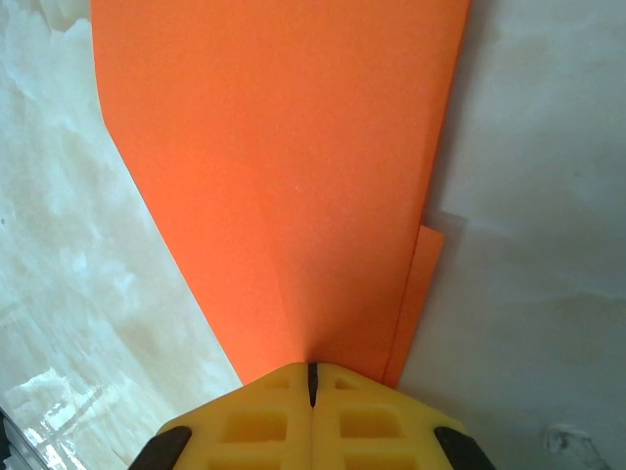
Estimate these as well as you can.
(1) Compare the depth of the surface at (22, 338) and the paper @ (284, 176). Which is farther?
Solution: the surface at (22, 338)
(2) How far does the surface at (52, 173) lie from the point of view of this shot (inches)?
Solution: 5.6 in
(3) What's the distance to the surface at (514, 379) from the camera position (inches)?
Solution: 2.7 in
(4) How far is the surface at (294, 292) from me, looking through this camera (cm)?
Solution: 8.9 cm
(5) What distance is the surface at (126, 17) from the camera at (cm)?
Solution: 9.5 cm
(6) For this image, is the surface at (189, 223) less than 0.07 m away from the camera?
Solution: no
